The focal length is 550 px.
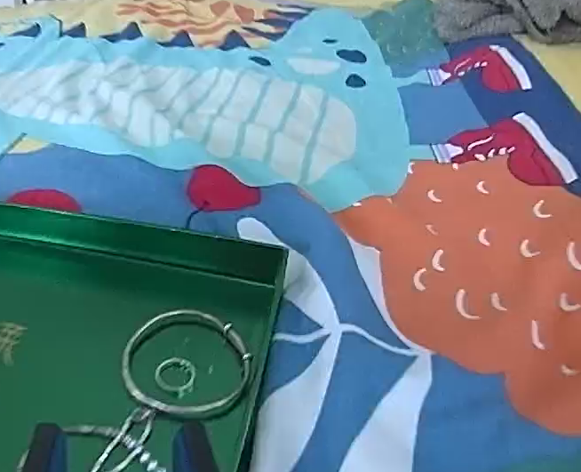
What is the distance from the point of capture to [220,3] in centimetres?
87.0

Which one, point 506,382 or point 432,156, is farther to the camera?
point 432,156

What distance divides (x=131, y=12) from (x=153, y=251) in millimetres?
628

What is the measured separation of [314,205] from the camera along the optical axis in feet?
1.23

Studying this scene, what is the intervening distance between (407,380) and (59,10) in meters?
0.87

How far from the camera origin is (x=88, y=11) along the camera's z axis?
827 mm

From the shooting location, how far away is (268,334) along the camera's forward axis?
275 millimetres

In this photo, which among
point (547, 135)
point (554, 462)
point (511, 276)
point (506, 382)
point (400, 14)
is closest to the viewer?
point (554, 462)

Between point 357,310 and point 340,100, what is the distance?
1.053ft

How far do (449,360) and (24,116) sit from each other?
452mm

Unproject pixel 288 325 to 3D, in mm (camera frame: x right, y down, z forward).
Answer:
(-1, 48, 297)

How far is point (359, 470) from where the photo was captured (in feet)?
0.77

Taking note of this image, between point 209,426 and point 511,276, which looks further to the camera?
point 511,276

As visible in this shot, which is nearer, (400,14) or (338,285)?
(338,285)

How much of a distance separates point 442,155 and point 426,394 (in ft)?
0.86

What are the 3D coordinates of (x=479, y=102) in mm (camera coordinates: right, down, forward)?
(198, -134, 521)

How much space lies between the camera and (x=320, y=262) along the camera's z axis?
326 mm

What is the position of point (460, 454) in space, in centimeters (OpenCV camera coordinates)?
(8.8, 9.9, 24.1)

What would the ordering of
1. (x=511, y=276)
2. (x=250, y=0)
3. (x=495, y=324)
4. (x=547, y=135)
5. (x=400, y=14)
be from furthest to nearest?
(x=250, y=0)
(x=400, y=14)
(x=547, y=135)
(x=511, y=276)
(x=495, y=324)

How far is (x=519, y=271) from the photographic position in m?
0.33

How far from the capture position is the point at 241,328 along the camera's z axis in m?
0.31

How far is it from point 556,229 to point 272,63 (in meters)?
0.40

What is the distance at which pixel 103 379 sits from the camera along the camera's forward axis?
0.27m
